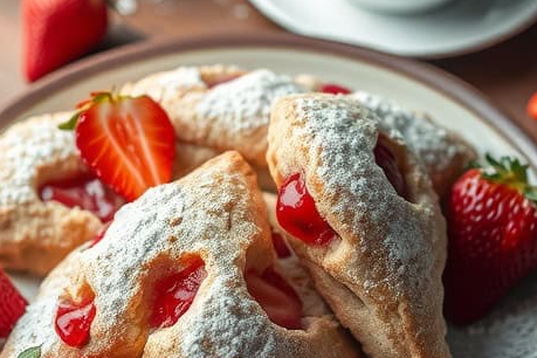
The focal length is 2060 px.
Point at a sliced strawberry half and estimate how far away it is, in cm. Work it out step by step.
Location: (125, 140)
Opposite edges: (81, 102), (170, 180)
Size in the image = √((170 − 81)² + (180 − 102)²) = 118 px
Real size ≈ 3.8 cm
Depth = focal length × real size ÷ size in the image = 2060 × 3.8 ÷ 118 = 66.3 cm
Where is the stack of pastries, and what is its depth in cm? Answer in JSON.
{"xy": [232, 272], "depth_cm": 61.1}
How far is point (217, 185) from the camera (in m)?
0.63
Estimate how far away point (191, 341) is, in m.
0.60
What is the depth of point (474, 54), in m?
0.76
